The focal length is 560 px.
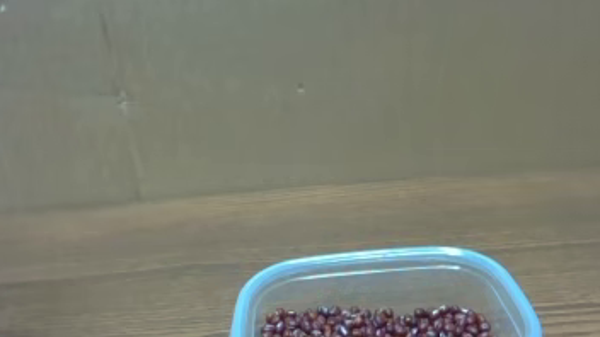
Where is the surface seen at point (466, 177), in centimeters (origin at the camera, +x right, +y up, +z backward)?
(18.7, -1.1, -61.9)

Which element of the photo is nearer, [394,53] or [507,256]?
[507,256]

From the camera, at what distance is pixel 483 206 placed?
0.549 meters

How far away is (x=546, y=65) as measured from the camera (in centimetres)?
59.3

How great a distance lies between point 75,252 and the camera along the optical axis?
0.537m

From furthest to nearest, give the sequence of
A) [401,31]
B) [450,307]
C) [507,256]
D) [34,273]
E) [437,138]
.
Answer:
[437,138] → [401,31] → [34,273] → [507,256] → [450,307]

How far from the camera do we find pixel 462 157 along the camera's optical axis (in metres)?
0.629

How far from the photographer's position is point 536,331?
267 millimetres

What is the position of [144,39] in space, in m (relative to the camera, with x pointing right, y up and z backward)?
(-0.160, 0.131, -0.582)

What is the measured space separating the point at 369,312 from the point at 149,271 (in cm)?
22.8

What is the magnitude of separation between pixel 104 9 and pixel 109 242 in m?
0.234

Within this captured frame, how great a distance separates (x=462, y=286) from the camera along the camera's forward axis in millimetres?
337

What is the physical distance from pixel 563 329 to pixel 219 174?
39.4 centimetres

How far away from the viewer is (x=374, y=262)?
344mm

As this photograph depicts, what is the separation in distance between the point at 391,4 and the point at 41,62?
0.366 meters

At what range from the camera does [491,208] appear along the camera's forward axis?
0.544 meters

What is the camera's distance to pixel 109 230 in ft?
1.884

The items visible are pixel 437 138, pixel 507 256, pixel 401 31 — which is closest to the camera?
pixel 507 256

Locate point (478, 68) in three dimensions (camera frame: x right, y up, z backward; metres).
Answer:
(0.190, 0.106, -0.594)

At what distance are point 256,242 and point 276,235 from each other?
22mm

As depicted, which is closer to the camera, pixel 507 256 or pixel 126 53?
pixel 507 256

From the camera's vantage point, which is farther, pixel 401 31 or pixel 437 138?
pixel 437 138

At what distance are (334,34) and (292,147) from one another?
0.129 meters
